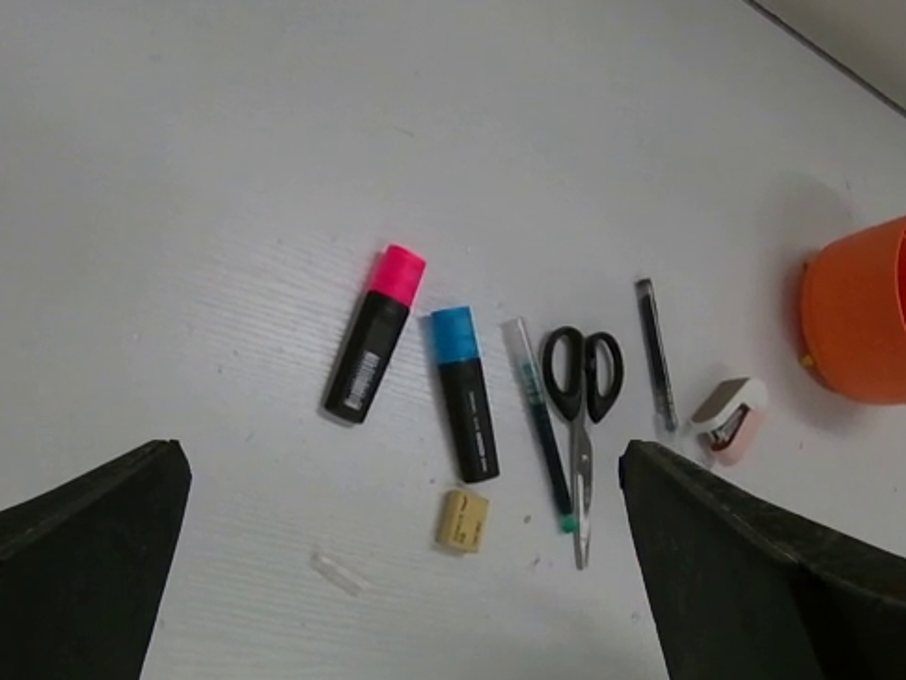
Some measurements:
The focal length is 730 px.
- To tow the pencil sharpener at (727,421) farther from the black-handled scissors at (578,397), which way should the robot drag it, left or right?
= right
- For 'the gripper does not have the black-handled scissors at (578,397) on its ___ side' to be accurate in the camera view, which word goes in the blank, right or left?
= left
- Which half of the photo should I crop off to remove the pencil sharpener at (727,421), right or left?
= right
